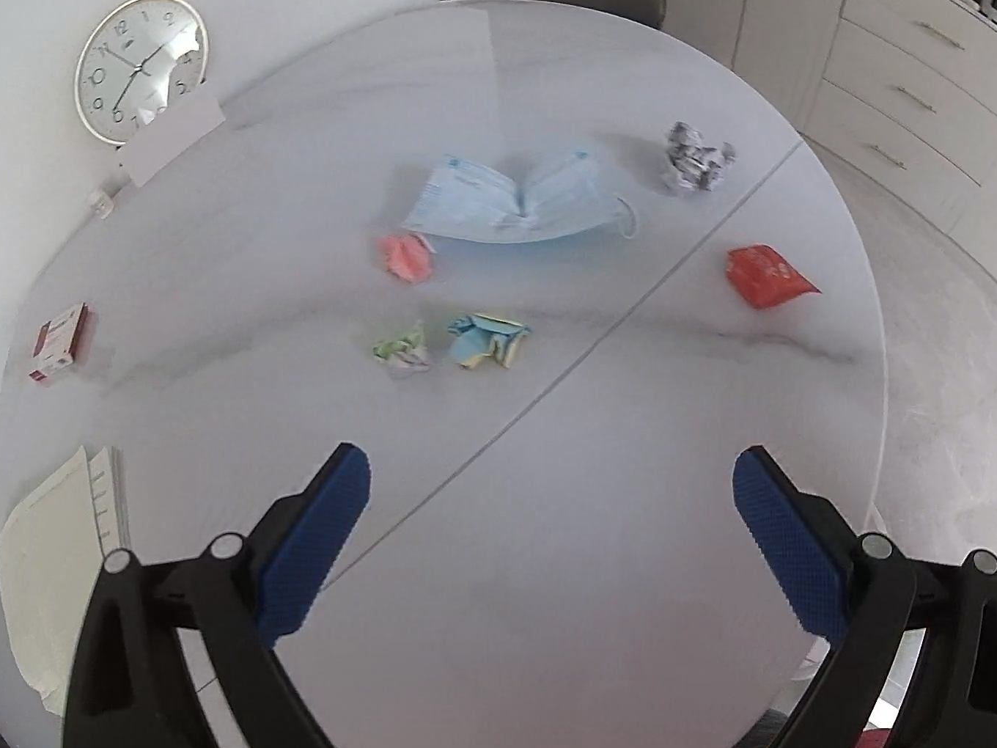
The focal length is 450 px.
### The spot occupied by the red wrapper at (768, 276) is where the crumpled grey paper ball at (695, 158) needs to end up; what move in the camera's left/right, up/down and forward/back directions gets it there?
Right: 0.034 m, then down: 0.109 m, then back: 0.056 m

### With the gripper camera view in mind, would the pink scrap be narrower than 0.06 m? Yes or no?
Yes

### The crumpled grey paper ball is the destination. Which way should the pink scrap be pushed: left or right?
Right

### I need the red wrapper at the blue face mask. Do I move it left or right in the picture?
Left

